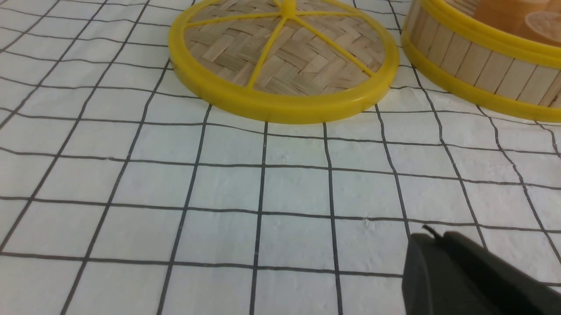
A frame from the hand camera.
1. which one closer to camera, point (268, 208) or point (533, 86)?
Point (268, 208)
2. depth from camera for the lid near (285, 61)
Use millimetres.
Roughly 336mm
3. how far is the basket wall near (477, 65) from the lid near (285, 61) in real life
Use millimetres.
Roughly 166mm
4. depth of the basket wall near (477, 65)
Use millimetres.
Roughly 343mm
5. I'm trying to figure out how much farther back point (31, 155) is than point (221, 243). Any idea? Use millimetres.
Roughly 36mm
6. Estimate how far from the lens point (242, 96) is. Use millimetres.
Roughly 310mm
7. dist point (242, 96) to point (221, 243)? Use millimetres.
Roughly 127mm
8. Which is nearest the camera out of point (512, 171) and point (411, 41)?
Point (512, 171)
